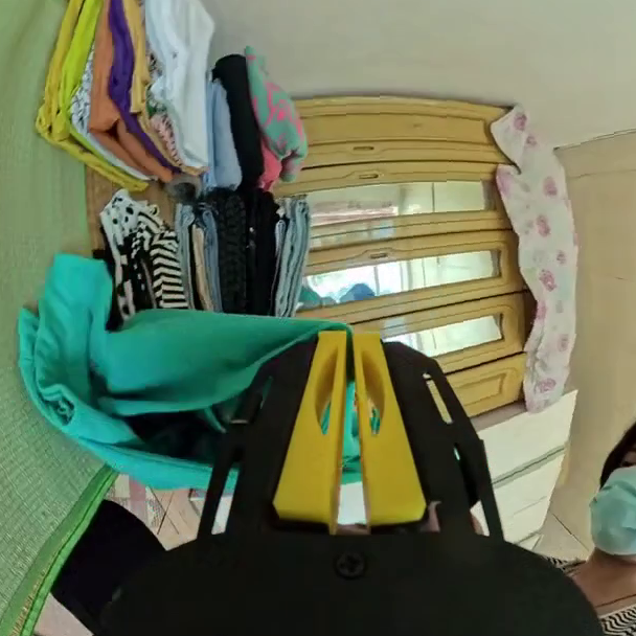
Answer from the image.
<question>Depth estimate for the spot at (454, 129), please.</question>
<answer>4.6 feet</answer>
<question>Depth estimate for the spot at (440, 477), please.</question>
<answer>0.2 feet</answer>
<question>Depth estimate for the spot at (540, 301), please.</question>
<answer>4.9 feet</answer>
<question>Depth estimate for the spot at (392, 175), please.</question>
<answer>4.7 feet</answer>
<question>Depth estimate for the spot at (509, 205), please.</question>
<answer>4.8 feet</answer>
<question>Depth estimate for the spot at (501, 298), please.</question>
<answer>5.5 feet</answer>
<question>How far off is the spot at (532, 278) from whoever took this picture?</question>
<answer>5.0 feet</answer>
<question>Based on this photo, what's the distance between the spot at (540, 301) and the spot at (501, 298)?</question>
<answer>0.9 feet</answer>
